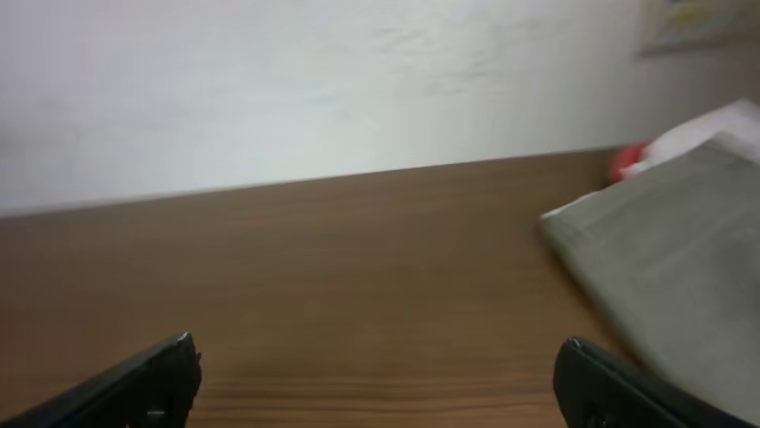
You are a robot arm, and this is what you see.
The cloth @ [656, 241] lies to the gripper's right.
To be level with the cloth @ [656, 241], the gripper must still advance 22.6 cm.
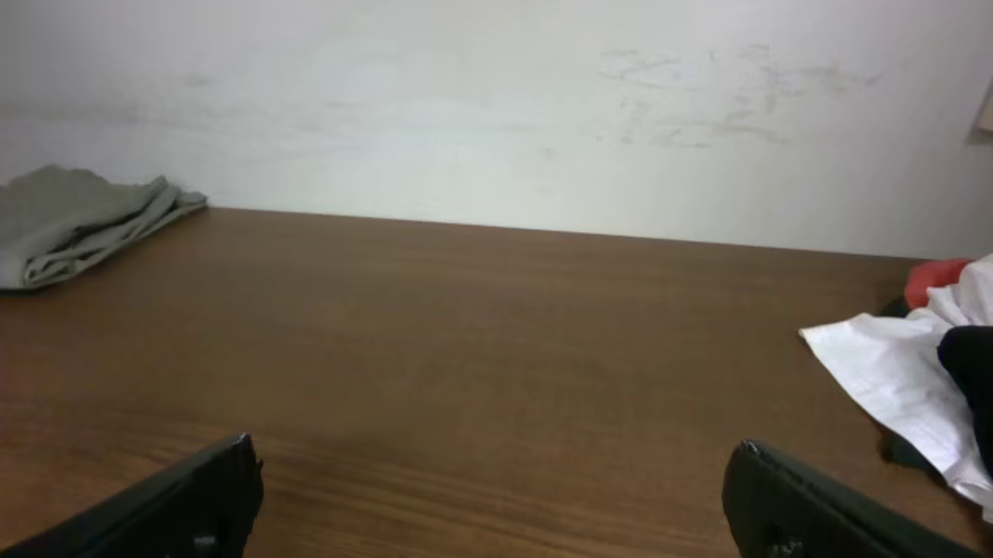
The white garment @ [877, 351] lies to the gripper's right.
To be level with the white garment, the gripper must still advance 26.0 cm.
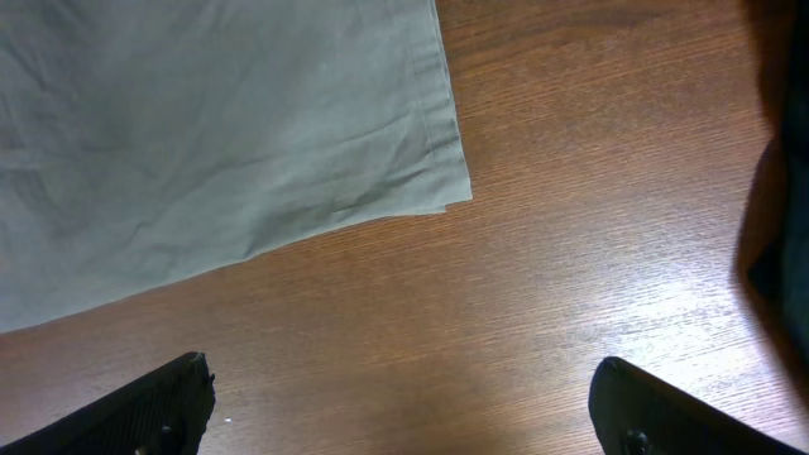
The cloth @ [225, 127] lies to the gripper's left.
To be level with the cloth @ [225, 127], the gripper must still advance 20.8 cm.
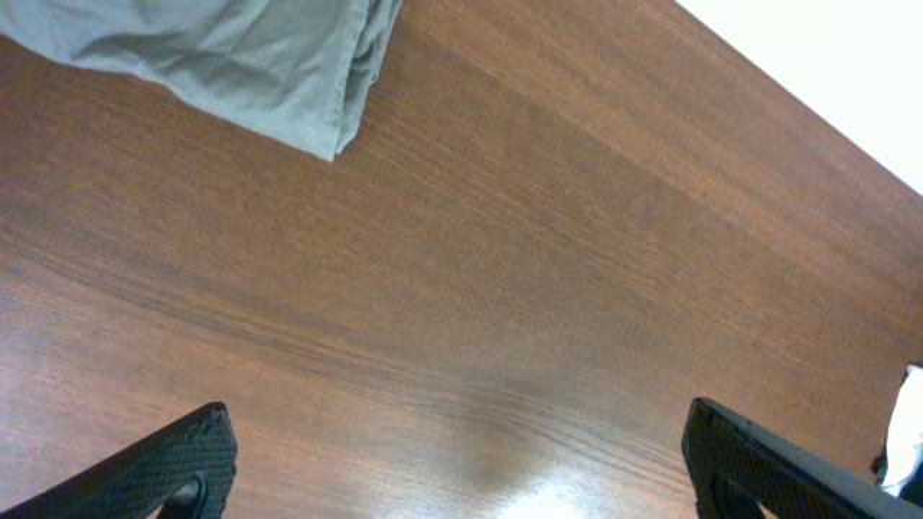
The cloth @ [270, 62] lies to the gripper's left.
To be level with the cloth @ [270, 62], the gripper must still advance 25.6 cm.
